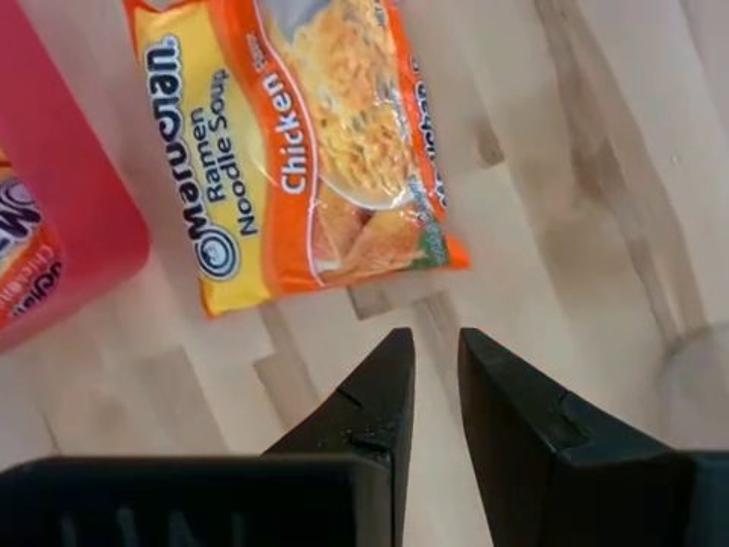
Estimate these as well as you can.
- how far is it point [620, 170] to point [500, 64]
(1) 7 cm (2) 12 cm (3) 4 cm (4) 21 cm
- (1) 7 cm
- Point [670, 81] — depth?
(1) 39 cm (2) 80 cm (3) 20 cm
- (3) 20 cm
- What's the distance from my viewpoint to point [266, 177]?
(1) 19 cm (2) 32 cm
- (1) 19 cm
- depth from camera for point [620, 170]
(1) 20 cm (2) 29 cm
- (1) 20 cm
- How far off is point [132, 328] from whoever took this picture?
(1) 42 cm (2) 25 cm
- (2) 25 cm
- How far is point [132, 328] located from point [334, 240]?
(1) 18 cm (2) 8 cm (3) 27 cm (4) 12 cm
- (4) 12 cm
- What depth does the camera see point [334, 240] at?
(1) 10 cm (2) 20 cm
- (2) 20 cm
